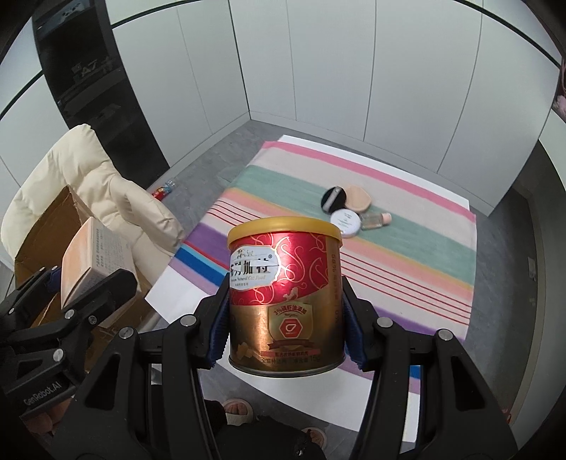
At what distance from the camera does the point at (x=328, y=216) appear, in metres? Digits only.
0.411
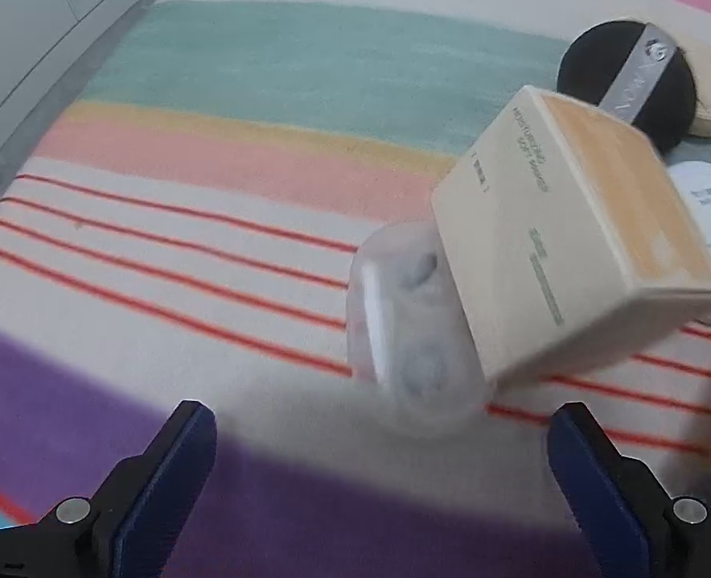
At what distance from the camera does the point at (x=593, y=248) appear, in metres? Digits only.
0.081
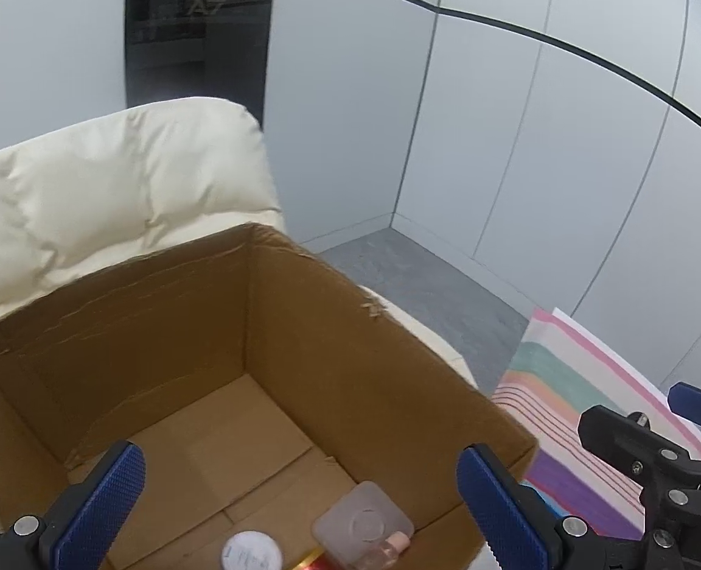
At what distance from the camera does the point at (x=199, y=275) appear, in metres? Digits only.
0.314
